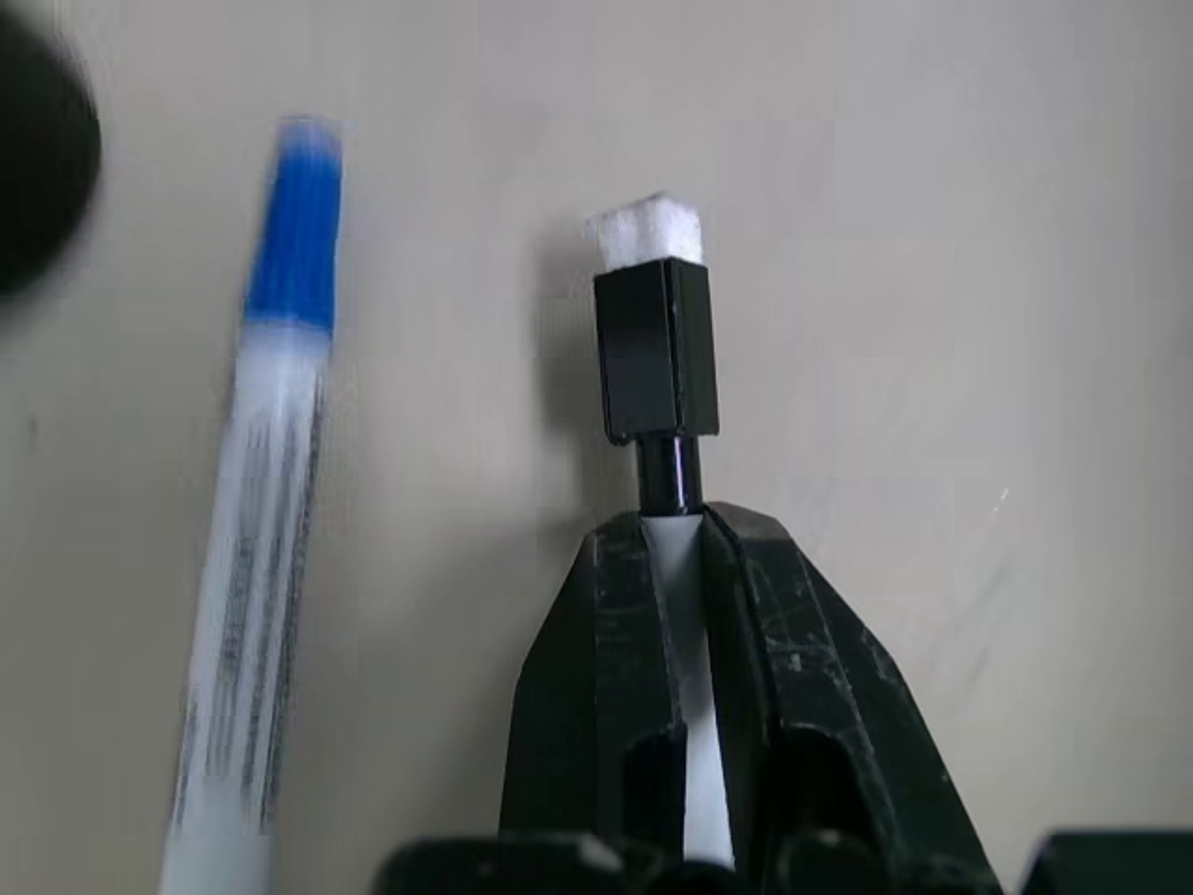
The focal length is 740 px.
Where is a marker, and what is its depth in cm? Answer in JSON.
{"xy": [243, 653], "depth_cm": 12.0}
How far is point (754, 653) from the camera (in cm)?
6.7
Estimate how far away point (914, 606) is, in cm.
12.9
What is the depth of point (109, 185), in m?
0.121
